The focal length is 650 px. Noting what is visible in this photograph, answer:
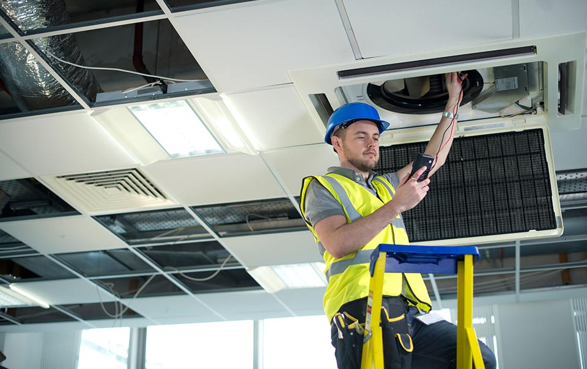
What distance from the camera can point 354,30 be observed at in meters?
2.81

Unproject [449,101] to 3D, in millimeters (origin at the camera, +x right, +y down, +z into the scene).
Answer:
(717, -383, 2982)

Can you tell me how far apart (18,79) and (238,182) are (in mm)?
1466

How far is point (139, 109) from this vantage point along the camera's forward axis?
349cm

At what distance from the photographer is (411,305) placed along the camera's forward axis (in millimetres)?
2299

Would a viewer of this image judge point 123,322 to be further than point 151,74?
Yes

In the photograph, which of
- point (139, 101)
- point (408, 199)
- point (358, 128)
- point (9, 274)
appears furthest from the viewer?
point (9, 274)

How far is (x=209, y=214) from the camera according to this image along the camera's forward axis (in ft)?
15.3

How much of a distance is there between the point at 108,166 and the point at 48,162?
14.1 inches

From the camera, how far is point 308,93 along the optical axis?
10.2ft

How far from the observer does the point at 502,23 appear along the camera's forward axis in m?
2.71

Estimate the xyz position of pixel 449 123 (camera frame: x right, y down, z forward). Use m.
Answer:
(0.71, -0.28, 2.97)

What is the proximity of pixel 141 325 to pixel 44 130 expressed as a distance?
352 centimetres

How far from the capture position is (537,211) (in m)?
3.13

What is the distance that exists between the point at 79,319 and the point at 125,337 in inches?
30.5

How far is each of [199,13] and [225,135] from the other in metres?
0.99

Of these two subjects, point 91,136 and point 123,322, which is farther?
point 123,322

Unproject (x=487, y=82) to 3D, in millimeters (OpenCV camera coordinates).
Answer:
(915, -484, 3074)

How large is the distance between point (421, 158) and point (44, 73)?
79.7 inches

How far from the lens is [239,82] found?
3.19m

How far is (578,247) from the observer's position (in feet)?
16.9

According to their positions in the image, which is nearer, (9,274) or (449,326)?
(449,326)

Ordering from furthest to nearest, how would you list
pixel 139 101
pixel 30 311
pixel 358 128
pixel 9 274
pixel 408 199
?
pixel 30 311 → pixel 9 274 → pixel 139 101 → pixel 358 128 → pixel 408 199
